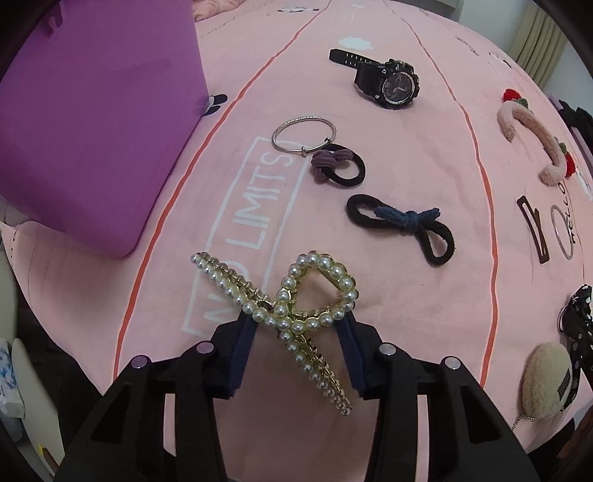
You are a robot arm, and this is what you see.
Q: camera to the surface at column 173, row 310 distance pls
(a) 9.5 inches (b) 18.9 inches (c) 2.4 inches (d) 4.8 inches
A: (d)
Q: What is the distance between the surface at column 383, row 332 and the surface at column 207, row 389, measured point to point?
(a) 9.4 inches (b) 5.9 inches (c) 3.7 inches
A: (c)
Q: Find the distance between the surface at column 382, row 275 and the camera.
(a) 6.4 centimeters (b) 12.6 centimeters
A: (b)
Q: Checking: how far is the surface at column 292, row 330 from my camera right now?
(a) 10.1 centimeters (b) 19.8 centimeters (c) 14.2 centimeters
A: (a)
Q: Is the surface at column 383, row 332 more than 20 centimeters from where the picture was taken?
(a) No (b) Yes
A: (a)
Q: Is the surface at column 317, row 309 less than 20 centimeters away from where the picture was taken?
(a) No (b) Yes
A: (b)
